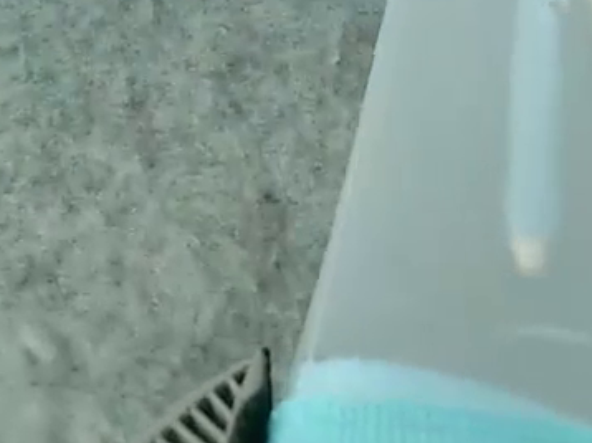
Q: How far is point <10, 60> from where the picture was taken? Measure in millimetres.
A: approx. 234 mm
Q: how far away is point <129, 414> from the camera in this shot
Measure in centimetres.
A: approx. 18.1 cm
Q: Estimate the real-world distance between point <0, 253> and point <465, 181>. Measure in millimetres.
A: approx. 125 mm
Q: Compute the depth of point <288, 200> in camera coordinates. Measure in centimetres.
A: approx. 20.4 cm
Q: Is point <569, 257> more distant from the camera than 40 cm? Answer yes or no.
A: no
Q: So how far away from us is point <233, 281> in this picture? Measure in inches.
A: approx. 7.7 in
